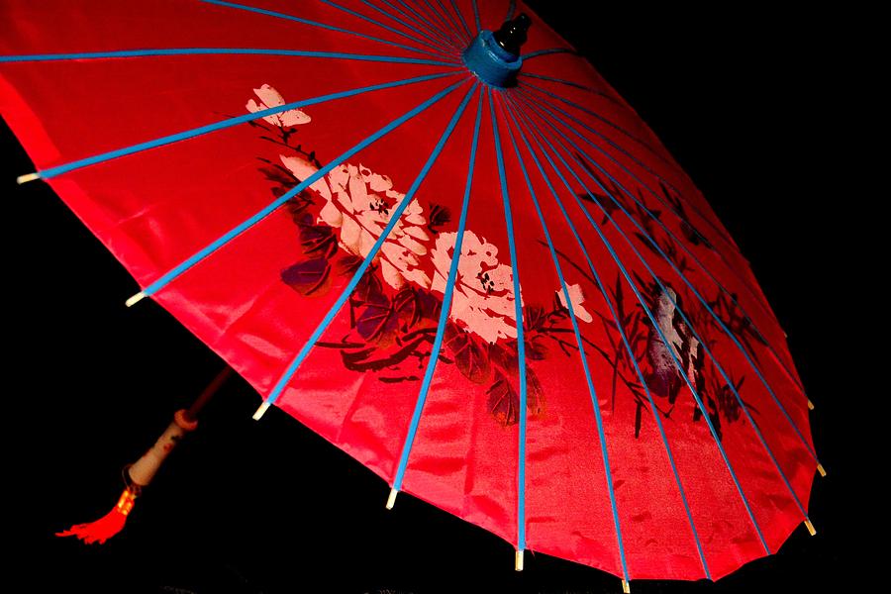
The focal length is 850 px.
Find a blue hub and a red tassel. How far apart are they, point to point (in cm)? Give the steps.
Blue hub: at (492, 61), depth ≈ 62.1 cm
Red tassel: at (105, 522), depth ≈ 66.8 cm
Gap across the image ≈ 46.1 cm
Depth gap = 66.8 - 62.1 = 4.7 cm
Straight-line distance = sqrt(gap across the image^2 + depth gap^2) = sqrt(46.1^2 + 4.7^2) = 46.3 cm
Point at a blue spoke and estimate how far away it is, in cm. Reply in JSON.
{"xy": [574, 330], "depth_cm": 59.7}
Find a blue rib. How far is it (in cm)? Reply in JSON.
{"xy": [623, 336], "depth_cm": 62.6}
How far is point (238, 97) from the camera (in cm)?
54.8
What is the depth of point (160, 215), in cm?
49.0
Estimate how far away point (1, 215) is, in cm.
84.2
